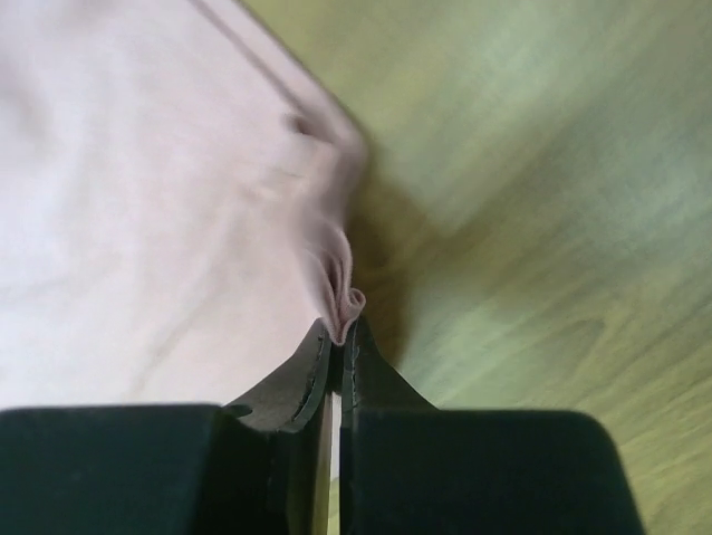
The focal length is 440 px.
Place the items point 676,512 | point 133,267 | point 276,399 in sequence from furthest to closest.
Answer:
point 133,267, point 676,512, point 276,399

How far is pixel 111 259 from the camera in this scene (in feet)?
0.739

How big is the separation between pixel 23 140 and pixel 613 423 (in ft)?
0.976

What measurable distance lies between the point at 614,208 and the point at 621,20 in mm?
55

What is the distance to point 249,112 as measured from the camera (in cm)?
17.4

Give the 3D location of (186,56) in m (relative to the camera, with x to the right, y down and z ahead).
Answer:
(-0.068, -0.085, 0.177)

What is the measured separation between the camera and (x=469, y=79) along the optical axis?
0.145 m

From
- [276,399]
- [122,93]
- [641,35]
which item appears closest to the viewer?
[276,399]

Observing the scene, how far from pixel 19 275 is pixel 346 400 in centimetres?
26.0

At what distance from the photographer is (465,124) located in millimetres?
149

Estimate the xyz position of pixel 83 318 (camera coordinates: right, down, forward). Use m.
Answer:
(-0.154, 0.029, 0.246)

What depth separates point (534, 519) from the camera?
29 mm

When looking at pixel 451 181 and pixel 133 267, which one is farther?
pixel 133 267

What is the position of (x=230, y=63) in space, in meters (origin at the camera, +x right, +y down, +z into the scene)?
(-0.049, -0.079, 0.171)

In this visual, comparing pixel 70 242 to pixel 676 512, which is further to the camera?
pixel 70 242

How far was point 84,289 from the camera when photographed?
23.9 cm

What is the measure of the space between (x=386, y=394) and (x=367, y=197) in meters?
0.101

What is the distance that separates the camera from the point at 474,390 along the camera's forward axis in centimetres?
17.8

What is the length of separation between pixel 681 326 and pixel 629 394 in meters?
0.031

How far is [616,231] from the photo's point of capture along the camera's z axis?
14.4cm

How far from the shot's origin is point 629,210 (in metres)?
0.141

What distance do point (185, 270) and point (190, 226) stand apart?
2.3 centimetres

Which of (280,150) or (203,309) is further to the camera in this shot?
(203,309)
